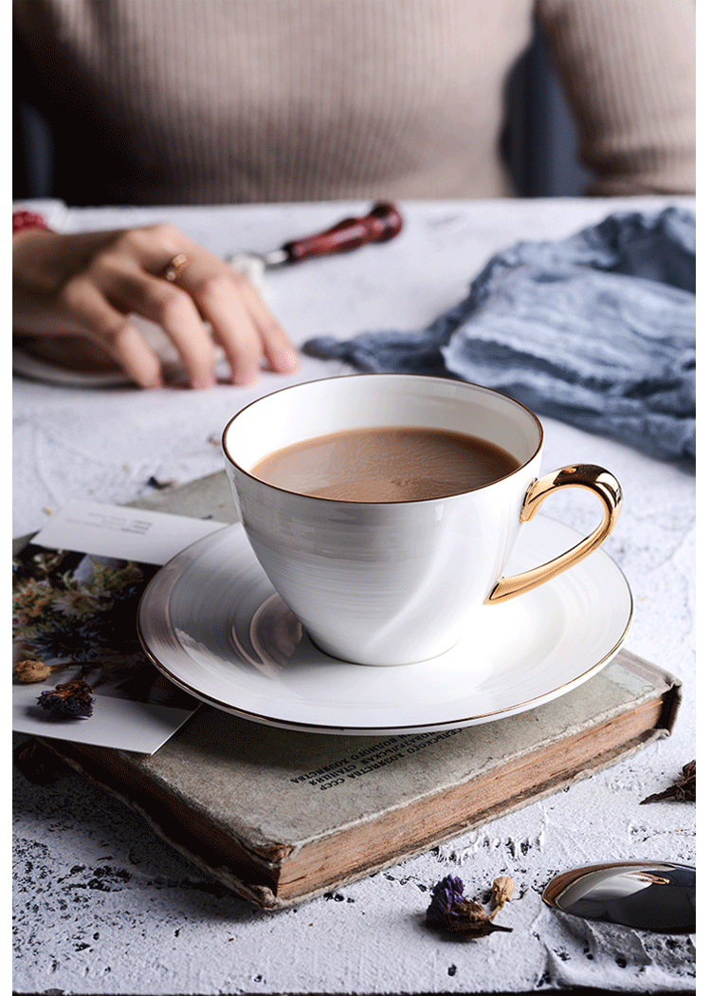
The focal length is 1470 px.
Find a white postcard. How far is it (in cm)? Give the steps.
Pixel: (95, 628)
Opposite edges: (86, 743), (102, 506)
Size in pixels = sqrt((102 - 86)**2 + (743 - 506)**2) = 238 px
Physical size ~ 8.1 cm
Distance = focal length * physical size / size in pixels = 1470 * 8.1 / 238 = 50.0 cm
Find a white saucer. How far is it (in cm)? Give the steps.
Pixel: (334, 694)
Opposite edges: (146, 646), (620, 642)
Size in pixels = sqrt((620 - 146)**2 + (646 - 642)**2) = 474 px
Physical size ~ 14.9 cm
Distance = focal length * physical size / size in pixels = 1470 * 14.9 / 474 = 46.2 cm
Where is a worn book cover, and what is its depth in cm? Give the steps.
Pixel: (361, 783)
Opposite edges: (53, 748), (670, 728)
Size in pixels = sqrt((670 - 53)**2 + (748 - 728)**2) = 617 px
Physical size ~ 18.2 cm
Distance = focal length * physical size / size in pixels = 1470 * 18.2 / 617 = 43.4 cm
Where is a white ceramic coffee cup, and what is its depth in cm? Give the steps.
Pixel: (395, 544)
Opposite edges: (237, 508), (610, 525)
Size in pixels = sqrt((610 - 237)**2 + (525 - 508)**2) = 373 px
Physical size ~ 11.5 cm
Distance = focal length * physical size / size in pixels = 1470 * 11.5 / 373 = 45.3 cm
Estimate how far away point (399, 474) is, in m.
0.47
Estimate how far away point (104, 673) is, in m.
0.47
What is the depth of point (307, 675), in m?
0.46
